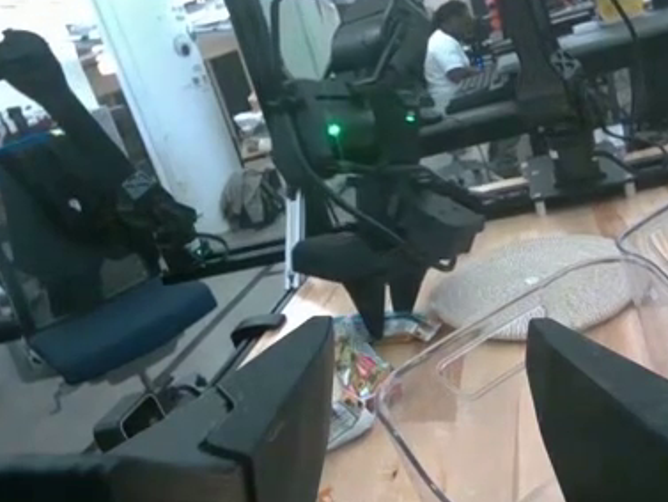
Estimate depth: the spot at pixel 169,103. Use millimetres. Return JSON. Answer: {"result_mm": 4325}
Tell me the distance from the camera to the spot at pixel 243,213. Use millimetres. Return JSON. Answer: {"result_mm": 4662}
Quick one: depth of the spot at pixel 475,369? Use millimetres. Return JSON. Answer: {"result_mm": 444}
